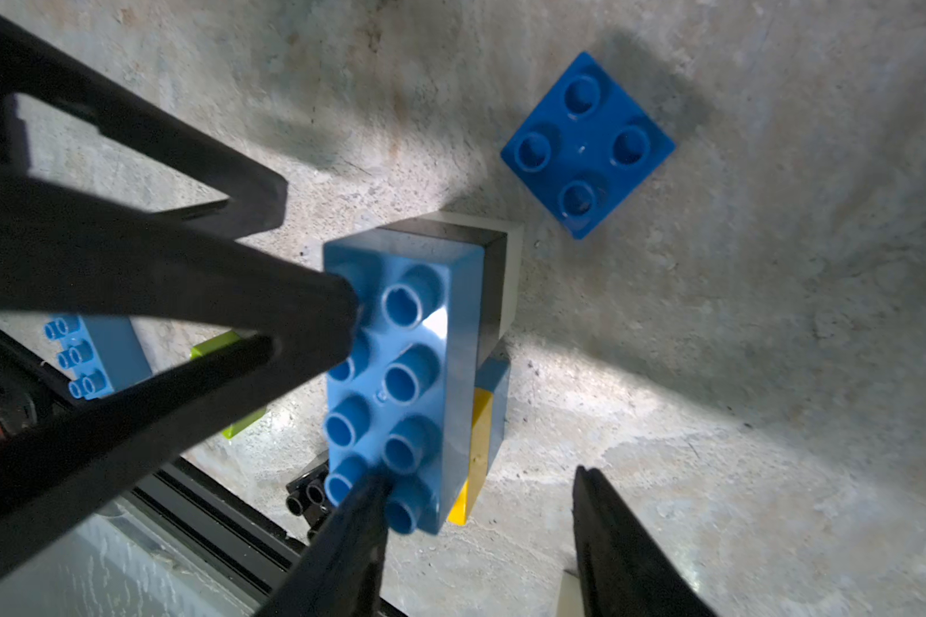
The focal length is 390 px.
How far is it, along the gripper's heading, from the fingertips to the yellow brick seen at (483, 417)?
About 2.3 centimetres, forward only.
